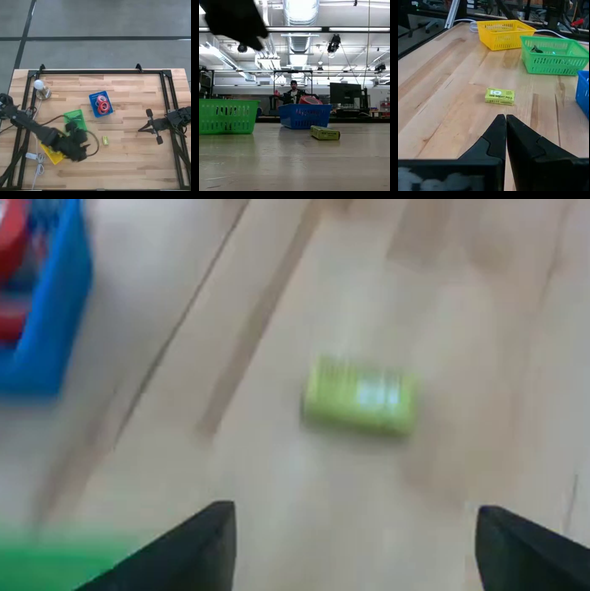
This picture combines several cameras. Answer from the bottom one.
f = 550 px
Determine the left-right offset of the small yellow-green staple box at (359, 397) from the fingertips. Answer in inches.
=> 0.5 in to the right, approximately.
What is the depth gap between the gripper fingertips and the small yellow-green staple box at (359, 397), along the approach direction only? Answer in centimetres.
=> 14.3 cm along the approach axis.
